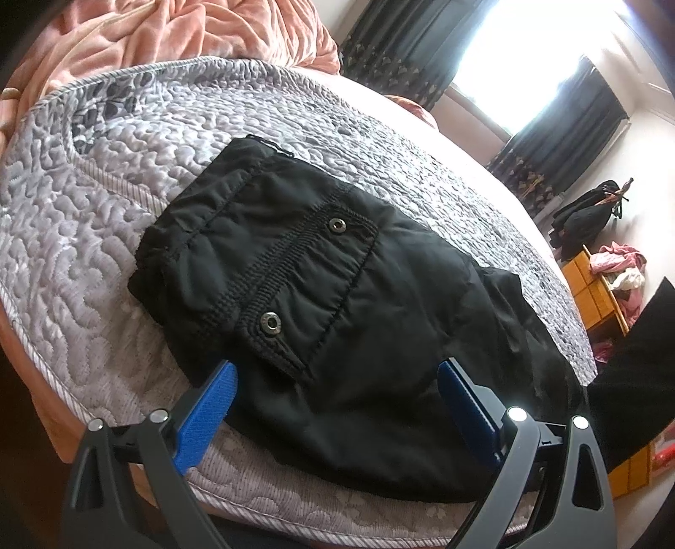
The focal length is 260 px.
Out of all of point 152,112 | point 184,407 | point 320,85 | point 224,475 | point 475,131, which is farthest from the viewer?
point 475,131

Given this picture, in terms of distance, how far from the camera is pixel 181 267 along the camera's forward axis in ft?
0.367

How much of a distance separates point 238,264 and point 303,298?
0.040 m

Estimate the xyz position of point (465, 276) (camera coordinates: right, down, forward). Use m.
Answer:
(0.115, -0.009, 0.211)

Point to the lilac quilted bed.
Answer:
(85, 220)

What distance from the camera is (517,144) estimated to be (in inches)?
86.87

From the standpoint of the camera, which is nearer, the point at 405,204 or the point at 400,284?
the point at 400,284

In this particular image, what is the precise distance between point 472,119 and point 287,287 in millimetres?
3382

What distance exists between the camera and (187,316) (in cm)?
10.7

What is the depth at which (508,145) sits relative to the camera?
7.517 feet

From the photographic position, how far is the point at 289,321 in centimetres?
13.0

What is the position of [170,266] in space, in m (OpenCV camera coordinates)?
(-0.083, -0.010, 0.110)

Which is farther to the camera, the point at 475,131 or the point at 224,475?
the point at 475,131

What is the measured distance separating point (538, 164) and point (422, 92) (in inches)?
68.27

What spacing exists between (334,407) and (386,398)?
0.104ft

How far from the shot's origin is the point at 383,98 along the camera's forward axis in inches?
43.13

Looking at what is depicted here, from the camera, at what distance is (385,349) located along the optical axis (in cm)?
14.8

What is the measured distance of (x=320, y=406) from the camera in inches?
4.95
